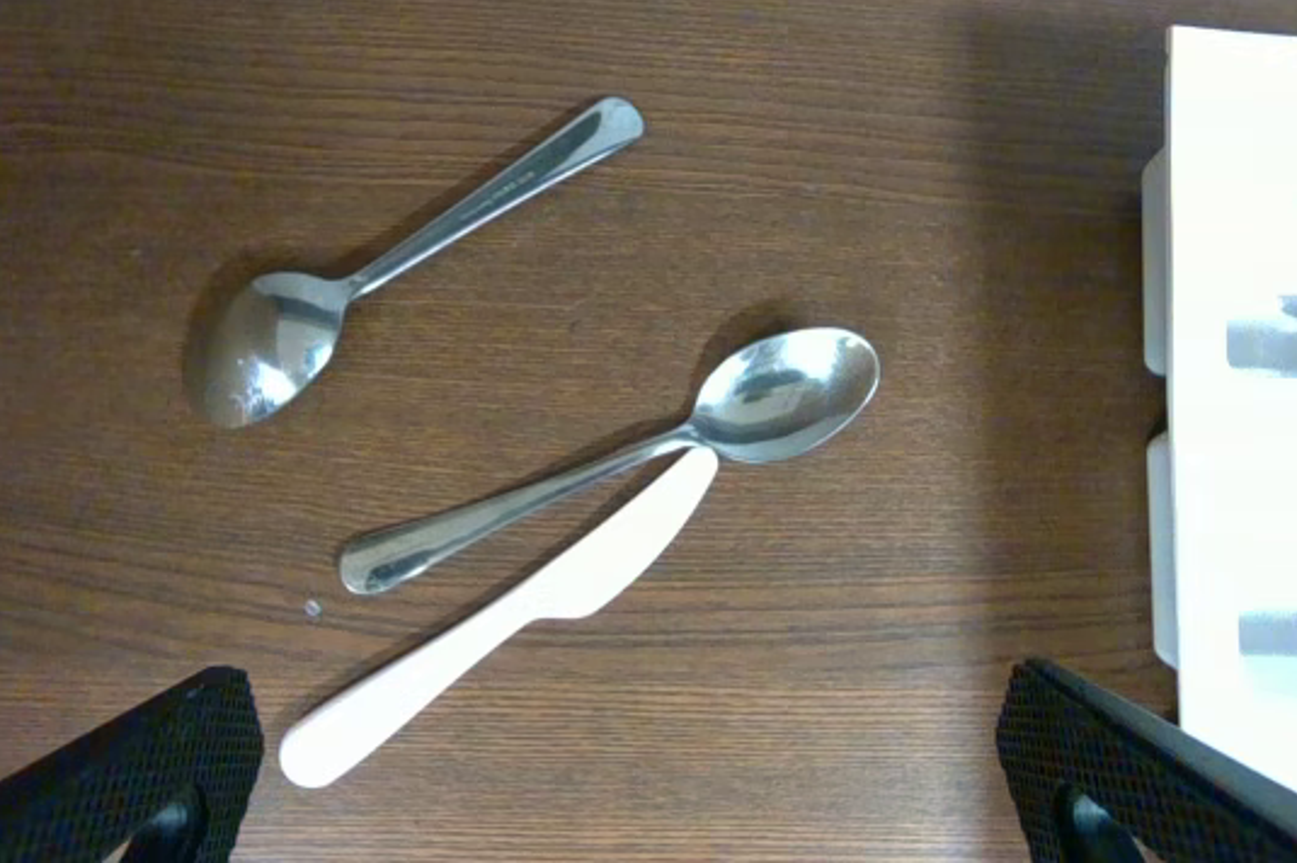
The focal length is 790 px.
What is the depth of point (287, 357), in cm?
26.8
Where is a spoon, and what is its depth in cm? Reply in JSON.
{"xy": [786, 391], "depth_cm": 27.8}
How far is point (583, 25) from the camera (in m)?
0.29
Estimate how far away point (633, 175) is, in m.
0.29
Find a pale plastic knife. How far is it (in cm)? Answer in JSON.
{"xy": [570, 587], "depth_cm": 27.0}
